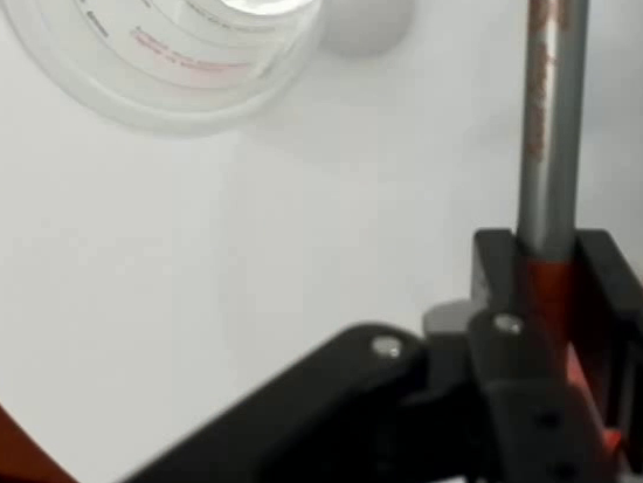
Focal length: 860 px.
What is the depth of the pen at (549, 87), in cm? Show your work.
Physical size: about 1.1 cm
Edges: (523, 86), (582, 90)
Size in the image = sqrt((582 - 523)^2 + (90 - 86)^2) = 59 px
Depth = focal length * physical size / size in the image = 860 * 1.1 / 59 = 16.0 cm
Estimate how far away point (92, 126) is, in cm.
36.2
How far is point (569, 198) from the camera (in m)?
0.164
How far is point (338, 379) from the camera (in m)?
0.113
